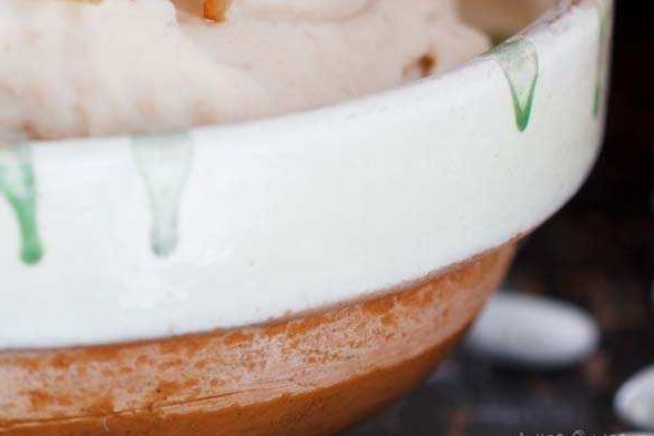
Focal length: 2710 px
* **the dried white bean at (533, 332) grip opening (cm):** 1
